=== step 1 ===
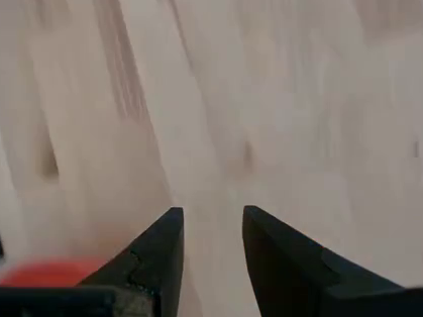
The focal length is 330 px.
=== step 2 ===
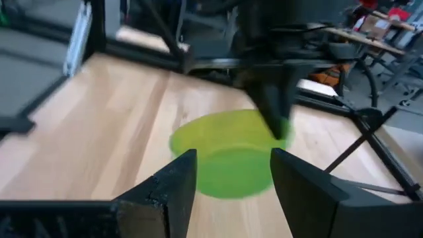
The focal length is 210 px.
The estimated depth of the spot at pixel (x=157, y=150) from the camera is 34.1 cm.
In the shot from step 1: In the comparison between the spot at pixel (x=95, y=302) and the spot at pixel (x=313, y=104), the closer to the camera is the spot at pixel (x=95, y=302).
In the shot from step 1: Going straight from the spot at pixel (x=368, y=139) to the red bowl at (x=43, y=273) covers 28.6 cm.
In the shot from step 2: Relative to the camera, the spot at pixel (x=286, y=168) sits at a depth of 8.7 cm.
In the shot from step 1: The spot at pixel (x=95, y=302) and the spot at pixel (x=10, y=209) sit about 30.0 cm from each other.
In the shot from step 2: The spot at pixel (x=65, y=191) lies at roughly 25.7 cm from the camera.
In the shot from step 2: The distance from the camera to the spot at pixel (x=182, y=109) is 43.2 cm.
